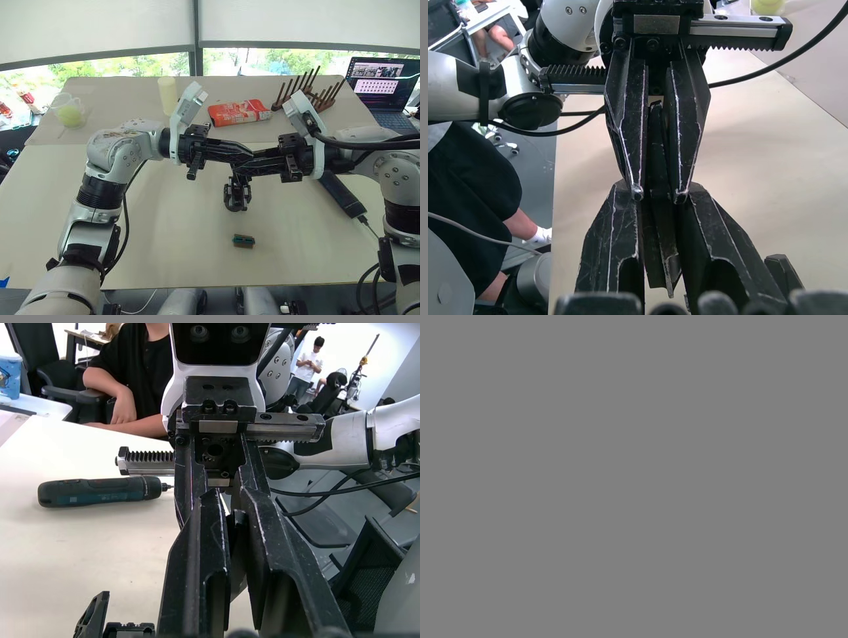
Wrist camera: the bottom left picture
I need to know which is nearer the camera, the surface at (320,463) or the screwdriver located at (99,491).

The surface at (320,463)

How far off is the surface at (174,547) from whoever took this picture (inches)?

About 2.6 inches

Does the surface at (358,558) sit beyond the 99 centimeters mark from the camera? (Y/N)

N

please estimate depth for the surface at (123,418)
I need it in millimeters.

About 1048 millimeters

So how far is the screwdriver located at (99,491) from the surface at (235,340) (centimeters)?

About 30.8 centimeters

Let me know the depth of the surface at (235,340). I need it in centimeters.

About 12.3 centimeters

